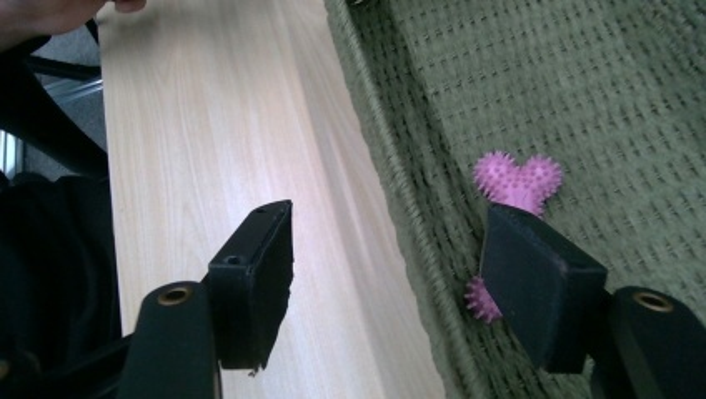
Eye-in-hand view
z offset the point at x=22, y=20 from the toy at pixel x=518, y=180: 0.093 m
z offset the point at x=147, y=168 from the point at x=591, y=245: 0.082 m
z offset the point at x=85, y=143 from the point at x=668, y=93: 0.284 m
